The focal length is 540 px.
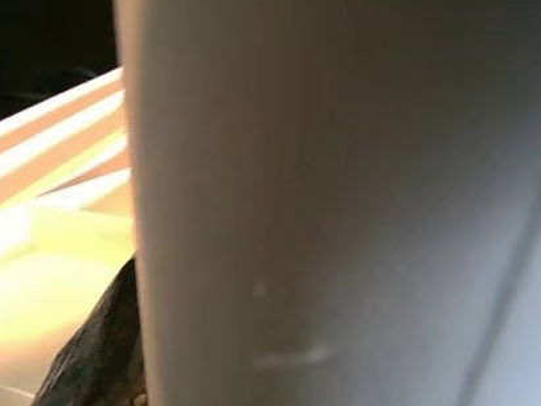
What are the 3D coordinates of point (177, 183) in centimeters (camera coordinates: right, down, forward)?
(-0.9, -0.2, 5.4)

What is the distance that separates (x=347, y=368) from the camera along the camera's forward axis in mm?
59

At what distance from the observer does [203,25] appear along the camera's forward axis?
4.6 cm

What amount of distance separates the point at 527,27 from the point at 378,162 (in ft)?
0.054

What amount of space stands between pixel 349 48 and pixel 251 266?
23mm

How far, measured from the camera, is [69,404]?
0.201ft

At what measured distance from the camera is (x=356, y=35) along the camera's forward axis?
4.4 centimetres

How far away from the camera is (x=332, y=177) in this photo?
5.0 cm

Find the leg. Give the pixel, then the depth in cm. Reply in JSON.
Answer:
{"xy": [359, 199], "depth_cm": 5.1}

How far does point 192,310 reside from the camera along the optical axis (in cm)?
5.9

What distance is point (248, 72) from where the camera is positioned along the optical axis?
4.6cm

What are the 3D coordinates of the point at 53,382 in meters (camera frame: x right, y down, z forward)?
(-0.027, 0.022, 0.065)

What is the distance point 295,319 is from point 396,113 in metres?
0.024

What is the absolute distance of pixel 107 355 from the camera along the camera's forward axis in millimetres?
65
